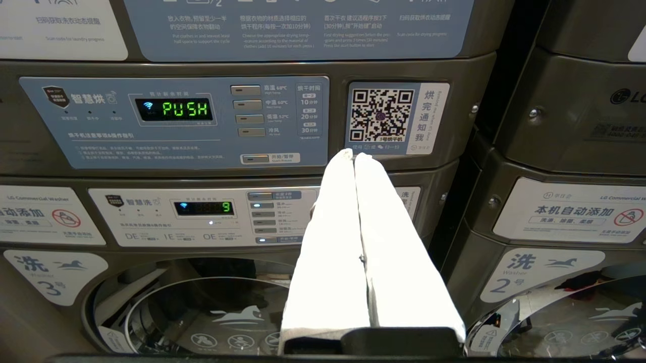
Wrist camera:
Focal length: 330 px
A straight line from the surface at x=76, y=323 to the surface at x=311, y=166 would be 57.5 cm long.
A straight line from the surface at x=162, y=225 to the surface at x=441, y=111 would be 36.1 cm long.
A straight line from the surface at x=574, y=282 to the surface at x=108, y=132 would be 70.5 cm long.
The range from the camera to the surface at x=626, y=61 is 30.6 cm.
Between the surface at x=574, y=282 and the surface at x=162, y=225, the one that lies farther from the camera is the surface at x=574, y=282.
